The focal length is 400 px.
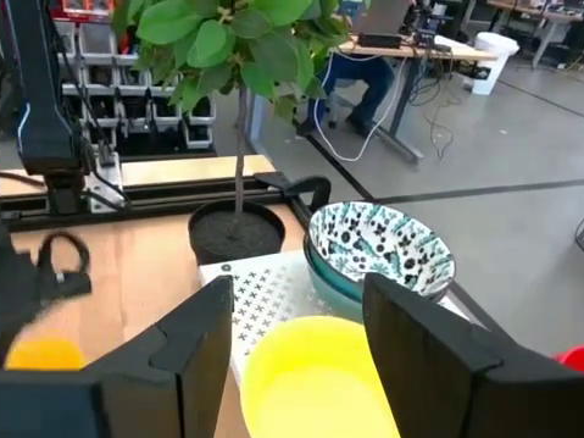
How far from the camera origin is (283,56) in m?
0.28

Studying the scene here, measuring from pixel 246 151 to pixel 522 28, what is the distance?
5.09 metres

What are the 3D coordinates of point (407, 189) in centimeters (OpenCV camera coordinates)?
(74.1, -18.8, 262.1)

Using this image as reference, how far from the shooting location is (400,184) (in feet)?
8.71

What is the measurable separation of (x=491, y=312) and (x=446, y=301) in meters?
1.63

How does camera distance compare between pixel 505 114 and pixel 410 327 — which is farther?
pixel 505 114

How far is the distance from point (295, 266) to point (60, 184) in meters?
0.38

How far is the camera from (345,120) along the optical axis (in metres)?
3.39

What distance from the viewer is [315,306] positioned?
1.157 feet

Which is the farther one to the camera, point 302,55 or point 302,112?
point 302,112

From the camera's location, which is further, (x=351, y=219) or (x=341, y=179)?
(x=341, y=179)

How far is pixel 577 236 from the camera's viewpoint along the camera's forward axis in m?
2.43

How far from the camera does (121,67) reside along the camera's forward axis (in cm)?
202.8

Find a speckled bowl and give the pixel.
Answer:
(377, 249)

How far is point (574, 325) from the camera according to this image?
1826 millimetres

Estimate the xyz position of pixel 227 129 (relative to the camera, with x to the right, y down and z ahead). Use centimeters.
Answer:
(-47.7, -65.3, 287.5)

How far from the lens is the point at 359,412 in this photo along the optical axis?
0.896ft

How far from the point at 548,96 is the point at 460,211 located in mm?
3614
